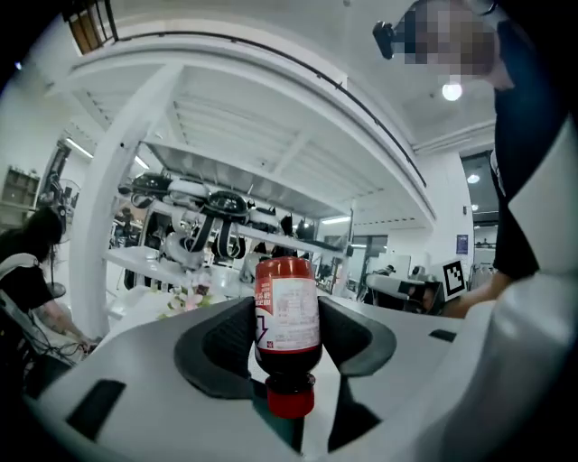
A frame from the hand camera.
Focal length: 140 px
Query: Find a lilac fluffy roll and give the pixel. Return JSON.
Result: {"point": null}
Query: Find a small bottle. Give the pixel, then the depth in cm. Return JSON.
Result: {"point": [287, 315], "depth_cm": 7}
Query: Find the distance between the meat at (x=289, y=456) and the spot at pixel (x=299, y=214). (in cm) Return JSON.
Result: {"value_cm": null}
